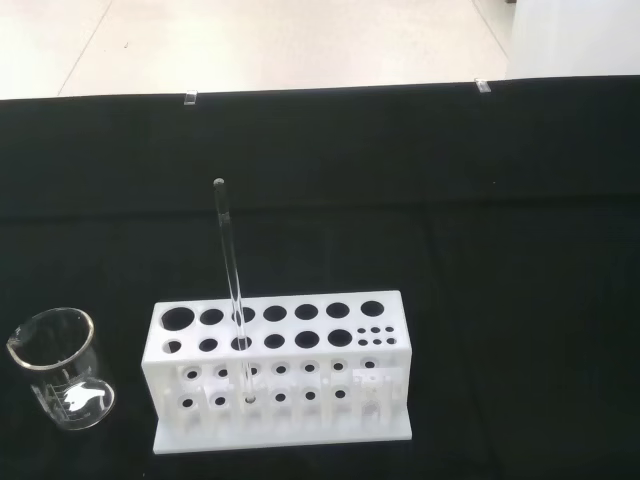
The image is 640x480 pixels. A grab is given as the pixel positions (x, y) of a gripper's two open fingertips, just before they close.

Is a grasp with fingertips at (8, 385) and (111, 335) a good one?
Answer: Yes

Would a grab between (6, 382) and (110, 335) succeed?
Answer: Yes

